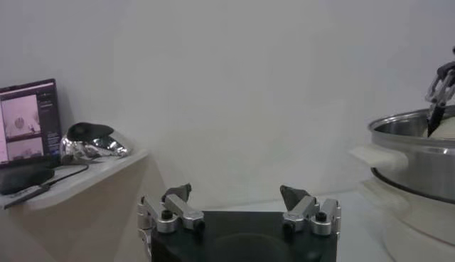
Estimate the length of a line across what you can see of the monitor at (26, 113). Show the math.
Physical span ~ 25.5 cm
Edges: (23, 85), (32, 160)
Span in the image = sqrt((32 - 23)**2 + (160 - 85)**2) = 76 px
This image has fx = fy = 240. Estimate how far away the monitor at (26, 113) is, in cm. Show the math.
Depth = focal length * physical span / span in the image = 240 * 25.5 / 76 = 80.5 cm
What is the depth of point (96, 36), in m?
0.74
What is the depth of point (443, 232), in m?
0.28
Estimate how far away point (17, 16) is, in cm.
77.2
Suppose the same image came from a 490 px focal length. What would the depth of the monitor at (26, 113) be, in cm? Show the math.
Depth = focal length * physical span / span in the image = 490 * 25.5 / 76 = 164.4 cm
